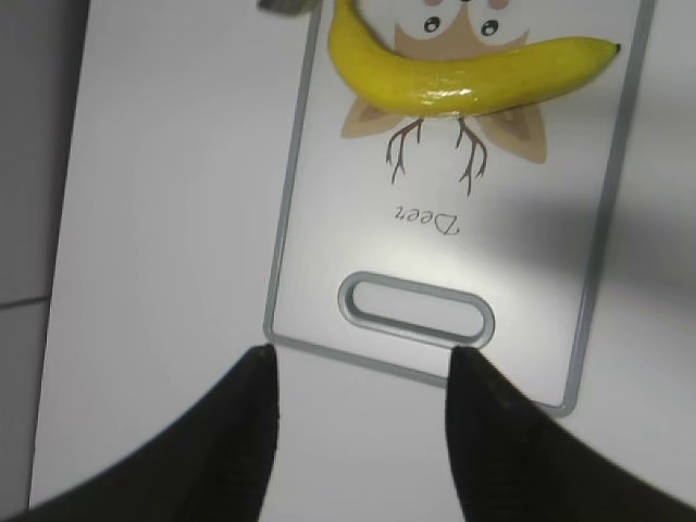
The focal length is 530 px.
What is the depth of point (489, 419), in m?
0.087
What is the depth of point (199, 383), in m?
0.438
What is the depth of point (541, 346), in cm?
35.1
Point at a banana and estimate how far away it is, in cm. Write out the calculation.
Pixel: (535, 73)
Edge pixels: (330, 49), (578, 89)
Apparent size = √((578 - 330)² + (89 - 49)²) = 251 px
True size ≈ 15.7 cm
Depth = focal length × true size / apparent size = 530 × 15.7 / 251 = 33.2 cm
